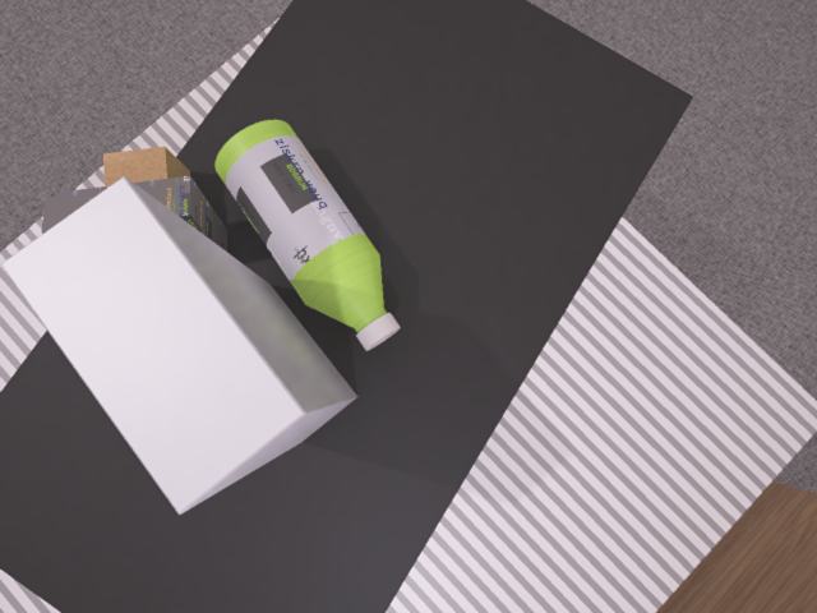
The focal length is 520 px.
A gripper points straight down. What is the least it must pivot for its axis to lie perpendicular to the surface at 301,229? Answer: about 8 degrees
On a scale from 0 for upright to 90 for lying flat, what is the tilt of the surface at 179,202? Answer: about 77 degrees
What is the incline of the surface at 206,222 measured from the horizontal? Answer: about 90 degrees
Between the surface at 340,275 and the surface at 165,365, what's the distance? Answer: about 17.9 centimeters
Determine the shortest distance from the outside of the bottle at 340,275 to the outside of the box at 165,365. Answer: about 1.4 centimeters
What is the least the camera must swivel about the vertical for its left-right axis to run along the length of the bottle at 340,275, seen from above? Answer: about 55 degrees
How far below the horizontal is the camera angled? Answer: about 82 degrees
